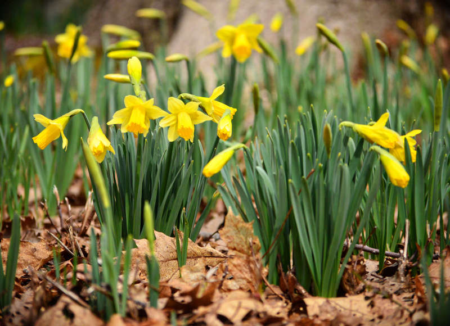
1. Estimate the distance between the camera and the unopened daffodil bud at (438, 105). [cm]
93.6
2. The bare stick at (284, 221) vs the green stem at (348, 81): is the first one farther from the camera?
no
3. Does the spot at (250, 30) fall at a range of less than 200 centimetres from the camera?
yes
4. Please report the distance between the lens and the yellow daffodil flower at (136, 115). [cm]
79.4
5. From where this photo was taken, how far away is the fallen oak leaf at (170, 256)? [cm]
84.4
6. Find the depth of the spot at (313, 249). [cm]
75.2
